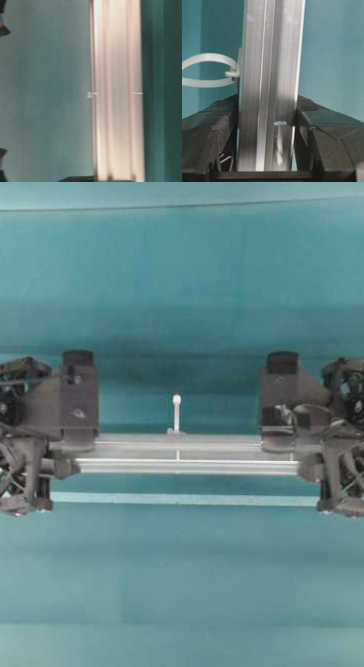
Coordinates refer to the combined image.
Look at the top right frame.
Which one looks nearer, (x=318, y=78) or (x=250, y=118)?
(x=250, y=118)

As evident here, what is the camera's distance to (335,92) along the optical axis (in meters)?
0.255

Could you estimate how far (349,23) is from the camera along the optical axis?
0.239 metres

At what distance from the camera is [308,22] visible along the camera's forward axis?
0.778 ft

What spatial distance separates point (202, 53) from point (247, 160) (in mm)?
154

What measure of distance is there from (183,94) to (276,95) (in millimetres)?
164

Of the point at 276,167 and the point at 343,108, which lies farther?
the point at 343,108

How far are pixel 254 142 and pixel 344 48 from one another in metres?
0.167

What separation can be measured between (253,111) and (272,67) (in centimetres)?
2.2

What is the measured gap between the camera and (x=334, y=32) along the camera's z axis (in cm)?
24.1

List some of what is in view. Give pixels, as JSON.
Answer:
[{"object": "looped white zip tie", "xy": [194, 74]}]

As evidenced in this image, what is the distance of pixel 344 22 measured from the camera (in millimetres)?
239

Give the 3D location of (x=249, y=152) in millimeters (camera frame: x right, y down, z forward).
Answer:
(-11, 30, 115)

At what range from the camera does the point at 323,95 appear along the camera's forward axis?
0.836 ft

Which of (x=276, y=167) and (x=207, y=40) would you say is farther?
(x=207, y=40)

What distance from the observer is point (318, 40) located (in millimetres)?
242

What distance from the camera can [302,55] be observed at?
24.4 centimetres

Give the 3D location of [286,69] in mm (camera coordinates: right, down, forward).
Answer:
(6, -10, 112)
